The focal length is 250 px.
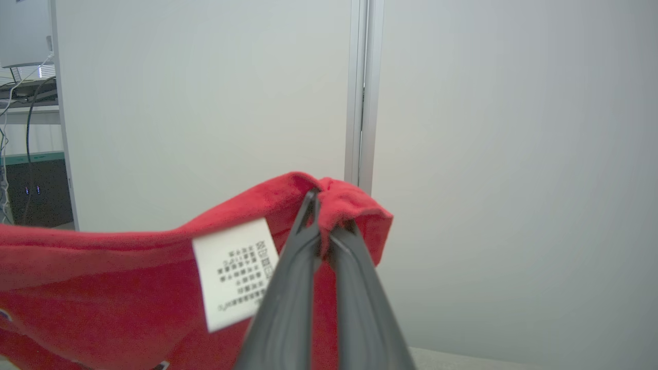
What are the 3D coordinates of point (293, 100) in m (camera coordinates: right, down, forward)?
(-0.085, -0.213, 0.647)

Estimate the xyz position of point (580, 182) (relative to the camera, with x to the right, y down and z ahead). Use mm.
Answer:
(535, -2, 509)

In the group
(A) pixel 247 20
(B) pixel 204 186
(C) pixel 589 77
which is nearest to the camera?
(C) pixel 589 77

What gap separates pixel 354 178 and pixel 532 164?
0.388 m

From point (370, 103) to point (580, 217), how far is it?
1.703ft

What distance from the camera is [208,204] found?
0.748m

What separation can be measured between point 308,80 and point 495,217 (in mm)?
547

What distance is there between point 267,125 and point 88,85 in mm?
675

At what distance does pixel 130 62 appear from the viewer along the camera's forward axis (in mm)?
753

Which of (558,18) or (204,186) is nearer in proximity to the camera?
(558,18)

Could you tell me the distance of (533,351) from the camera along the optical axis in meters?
0.571

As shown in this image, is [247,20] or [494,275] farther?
[247,20]

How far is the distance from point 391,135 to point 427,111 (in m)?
0.094

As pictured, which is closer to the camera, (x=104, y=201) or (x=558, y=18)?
(x=558, y=18)

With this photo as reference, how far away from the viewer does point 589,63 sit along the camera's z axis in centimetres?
47.7

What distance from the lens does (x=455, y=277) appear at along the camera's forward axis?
60.1 cm

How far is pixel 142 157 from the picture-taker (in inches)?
31.14

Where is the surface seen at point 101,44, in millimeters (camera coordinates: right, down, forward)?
(-726, -447, 774)

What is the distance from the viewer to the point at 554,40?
49.0 centimetres

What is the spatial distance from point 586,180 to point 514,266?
23.6 cm

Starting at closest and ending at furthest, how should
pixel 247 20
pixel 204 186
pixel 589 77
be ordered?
pixel 589 77 < pixel 247 20 < pixel 204 186

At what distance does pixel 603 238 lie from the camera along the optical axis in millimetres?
508

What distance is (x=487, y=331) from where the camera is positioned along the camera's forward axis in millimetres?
596
